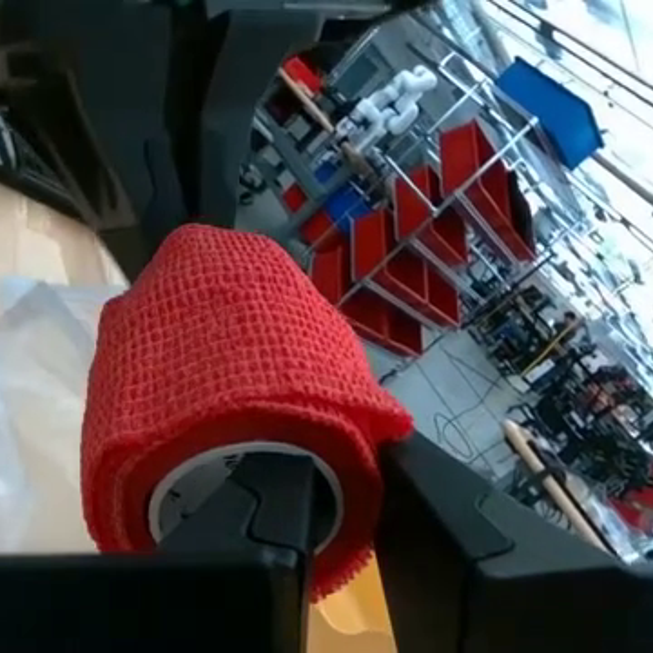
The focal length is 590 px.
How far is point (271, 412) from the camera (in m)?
0.08
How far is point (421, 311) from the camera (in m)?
3.45
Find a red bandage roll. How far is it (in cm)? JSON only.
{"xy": [233, 374], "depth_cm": 8.4}
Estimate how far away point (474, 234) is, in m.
3.32
